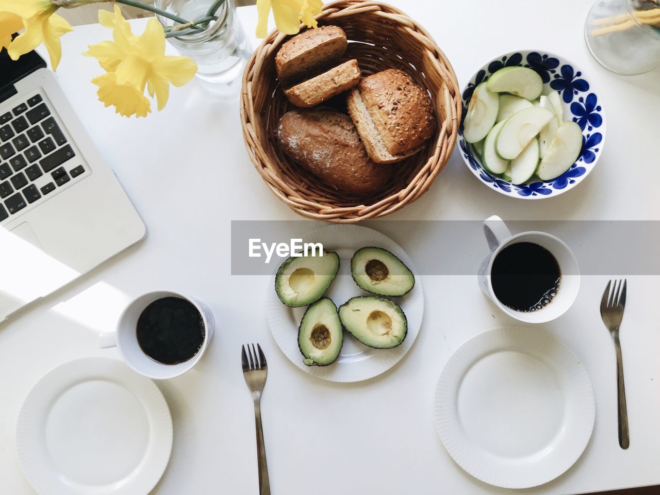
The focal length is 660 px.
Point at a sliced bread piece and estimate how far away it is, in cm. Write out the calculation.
Position in the image: (391, 115)
Edge pixels: (376, 73), (407, 155)
Size in the image = √((407 − 376)² + (155 − 73)²) = 88 px
True size ≈ 9.4 cm
Depth = focal length × true size / size in the image = 660 × 9.4 / 88 = 70.5 cm
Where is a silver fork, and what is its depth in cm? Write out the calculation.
Position in the image: (612, 325)
Edge pixels: (611, 281), (624, 447)
Size in the image = √((624 − 611)² + (447 − 281)²) = 167 px
True size ≈ 19.1 cm
Depth = focal length × true size / size in the image = 660 × 19.1 / 167 = 75.5 cm
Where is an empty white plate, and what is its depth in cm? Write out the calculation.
Position in the image: (515, 407)
Edge pixels: (478, 334), (550, 480)
Size in the image = √((550 − 478)² + (480 − 334)²) = 163 px
True size ≈ 18.2 cm
Depth = focal length × true size / size in the image = 660 × 18.2 / 163 = 73.7 cm
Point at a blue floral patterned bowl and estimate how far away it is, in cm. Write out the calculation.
Position in the image: (573, 110)
Edge pixels: (530, 198), (560, 56)
Size in the image = √((560 − 530)² + (198 − 56)²) = 145 px
True size ≈ 15.9 cm
Depth = focal length × true size / size in the image = 660 × 15.9 / 145 = 72.4 cm
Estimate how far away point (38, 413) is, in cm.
74.1
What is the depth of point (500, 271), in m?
0.716
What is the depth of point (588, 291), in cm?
76.3
